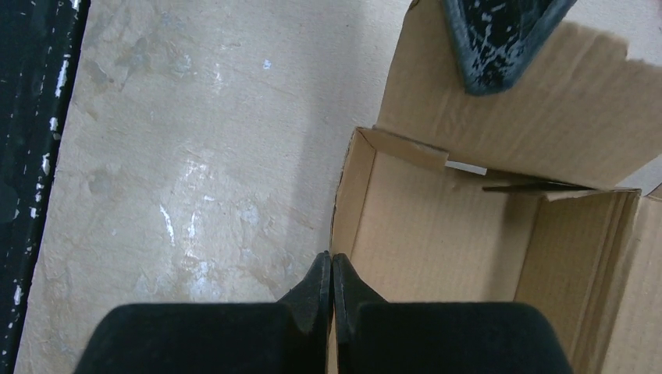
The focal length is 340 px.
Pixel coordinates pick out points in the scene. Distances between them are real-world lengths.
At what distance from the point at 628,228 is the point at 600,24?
136 millimetres

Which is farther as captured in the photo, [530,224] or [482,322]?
[530,224]

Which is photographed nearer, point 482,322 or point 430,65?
point 482,322

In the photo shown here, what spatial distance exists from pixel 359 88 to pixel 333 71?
1.7 centimetres

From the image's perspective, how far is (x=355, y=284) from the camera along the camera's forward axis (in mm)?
101

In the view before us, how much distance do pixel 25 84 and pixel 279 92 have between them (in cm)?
12.9

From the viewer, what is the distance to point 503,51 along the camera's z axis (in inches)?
3.34

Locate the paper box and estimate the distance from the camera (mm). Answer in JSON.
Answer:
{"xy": [437, 226], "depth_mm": 183}

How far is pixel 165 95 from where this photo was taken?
0.179 m

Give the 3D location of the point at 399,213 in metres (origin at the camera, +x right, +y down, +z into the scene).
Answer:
(0.033, 0.012, 0.183)

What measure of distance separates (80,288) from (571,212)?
24.8cm

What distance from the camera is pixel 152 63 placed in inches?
7.04

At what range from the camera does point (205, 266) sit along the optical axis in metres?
0.181

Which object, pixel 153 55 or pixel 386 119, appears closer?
pixel 386 119

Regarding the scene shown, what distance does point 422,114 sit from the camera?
0.375 ft

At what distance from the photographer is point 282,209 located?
0.183 meters

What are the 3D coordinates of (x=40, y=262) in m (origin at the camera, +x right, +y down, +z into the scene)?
(-0.155, 0.037, 0.175)

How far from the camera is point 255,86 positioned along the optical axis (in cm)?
18.2
